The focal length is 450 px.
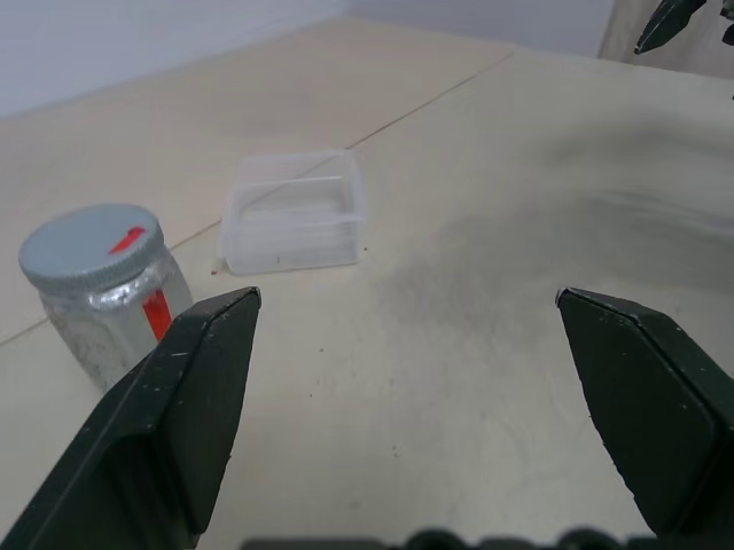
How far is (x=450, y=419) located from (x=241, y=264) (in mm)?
171

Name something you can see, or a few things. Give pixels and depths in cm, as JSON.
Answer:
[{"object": "jar", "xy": [104, 291], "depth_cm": 17.5}, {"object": "box", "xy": [291, 212], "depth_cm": 35.0}]

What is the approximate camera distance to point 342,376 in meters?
0.241

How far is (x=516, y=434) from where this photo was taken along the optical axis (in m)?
0.216

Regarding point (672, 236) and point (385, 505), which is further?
point (672, 236)

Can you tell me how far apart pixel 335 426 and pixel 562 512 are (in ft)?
0.347

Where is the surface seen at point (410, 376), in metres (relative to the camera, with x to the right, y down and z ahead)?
(0.022, 0.053, 0.241)

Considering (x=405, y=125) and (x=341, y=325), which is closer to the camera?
(x=341, y=325)

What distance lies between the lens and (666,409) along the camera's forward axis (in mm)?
67

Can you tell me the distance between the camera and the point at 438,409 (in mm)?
226

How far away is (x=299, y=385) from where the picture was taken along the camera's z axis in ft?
0.774

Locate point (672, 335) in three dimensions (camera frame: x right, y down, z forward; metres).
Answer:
(0.050, 0.010, 0.073)

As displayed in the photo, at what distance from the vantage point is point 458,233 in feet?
1.095

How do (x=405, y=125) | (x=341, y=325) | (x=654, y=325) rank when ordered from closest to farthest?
(x=654, y=325), (x=341, y=325), (x=405, y=125)

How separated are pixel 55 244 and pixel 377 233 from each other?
20.7 centimetres

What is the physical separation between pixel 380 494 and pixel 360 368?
68 millimetres

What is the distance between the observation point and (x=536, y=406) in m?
0.227

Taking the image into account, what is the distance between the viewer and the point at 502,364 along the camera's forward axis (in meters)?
0.246
